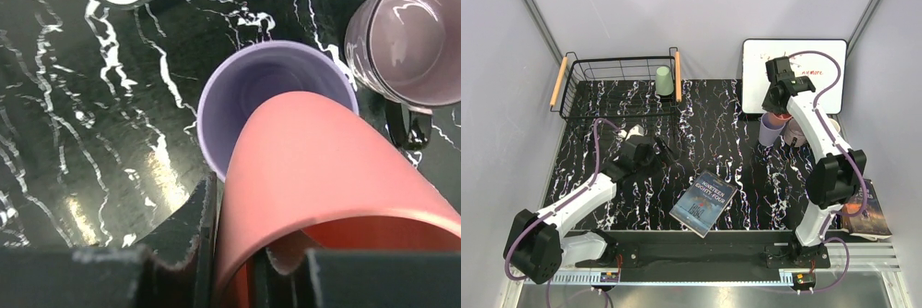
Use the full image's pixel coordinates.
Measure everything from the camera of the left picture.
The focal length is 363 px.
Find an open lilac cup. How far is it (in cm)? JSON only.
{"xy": [250, 91], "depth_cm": 28.1}
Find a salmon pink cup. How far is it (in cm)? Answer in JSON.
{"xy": [324, 165], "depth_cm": 9.4}
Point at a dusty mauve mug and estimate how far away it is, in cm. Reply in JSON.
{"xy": [426, 17], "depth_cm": 28.8}
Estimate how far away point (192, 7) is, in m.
0.31
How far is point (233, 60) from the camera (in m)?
0.19
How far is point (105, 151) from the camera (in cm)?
34.4
